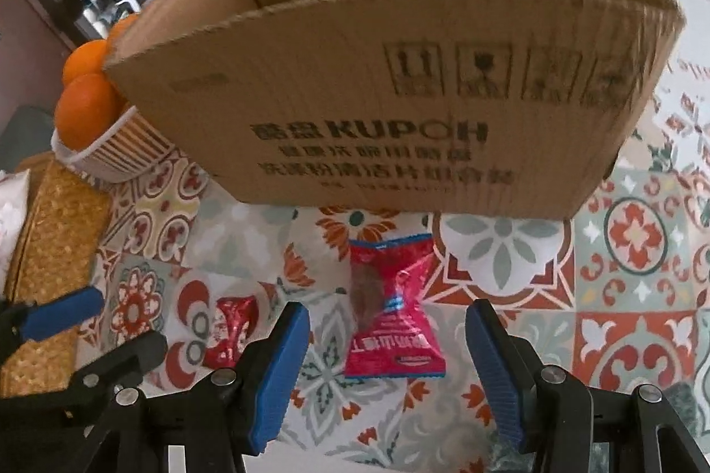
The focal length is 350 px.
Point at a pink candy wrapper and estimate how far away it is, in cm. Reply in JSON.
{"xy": [395, 342], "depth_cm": 16.8}
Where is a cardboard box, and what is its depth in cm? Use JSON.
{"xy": [307, 62], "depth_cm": 10.8}
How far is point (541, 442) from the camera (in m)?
0.060
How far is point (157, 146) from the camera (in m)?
0.273
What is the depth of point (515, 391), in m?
0.072
